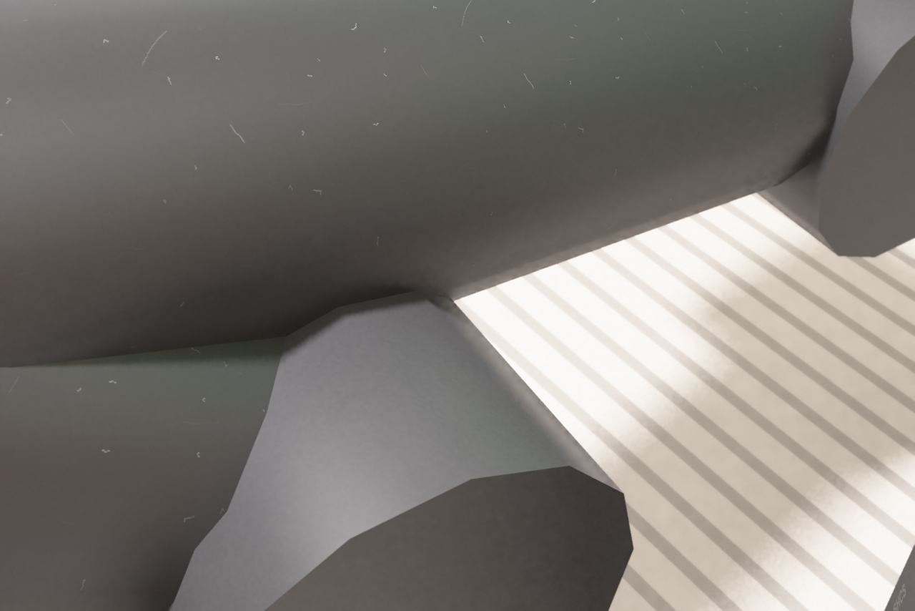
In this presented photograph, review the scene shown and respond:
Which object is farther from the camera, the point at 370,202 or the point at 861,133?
the point at 861,133

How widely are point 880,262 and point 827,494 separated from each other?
0.140 meters

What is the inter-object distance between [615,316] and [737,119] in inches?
10.36

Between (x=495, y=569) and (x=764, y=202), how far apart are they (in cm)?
41.9

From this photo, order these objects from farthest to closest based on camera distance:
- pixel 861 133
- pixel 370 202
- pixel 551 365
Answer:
pixel 551 365 > pixel 861 133 > pixel 370 202

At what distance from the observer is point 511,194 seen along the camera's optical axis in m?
0.185

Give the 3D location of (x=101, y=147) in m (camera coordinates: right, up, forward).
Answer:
(-0.041, 0.018, 0.134)

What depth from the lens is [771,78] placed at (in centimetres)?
23.8

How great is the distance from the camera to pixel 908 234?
0.311 m

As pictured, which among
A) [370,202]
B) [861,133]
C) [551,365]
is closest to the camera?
[370,202]

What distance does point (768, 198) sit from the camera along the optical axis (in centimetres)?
30.8

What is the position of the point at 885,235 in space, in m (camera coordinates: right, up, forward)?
(0.112, 0.018, 0.305)

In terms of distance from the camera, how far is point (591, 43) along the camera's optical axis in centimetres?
19.9

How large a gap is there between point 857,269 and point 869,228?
22.7cm

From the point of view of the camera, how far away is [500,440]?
0.510 ft

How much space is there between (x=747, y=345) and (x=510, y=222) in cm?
31.3

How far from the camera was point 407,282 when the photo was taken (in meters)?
0.178

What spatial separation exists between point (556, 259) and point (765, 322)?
0.959 feet

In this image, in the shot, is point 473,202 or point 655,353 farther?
point 655,353

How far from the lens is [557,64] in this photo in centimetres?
19.2

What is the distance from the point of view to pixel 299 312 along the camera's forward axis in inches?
6.39

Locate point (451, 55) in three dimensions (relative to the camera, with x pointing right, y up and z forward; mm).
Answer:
(-1, 38, 176)
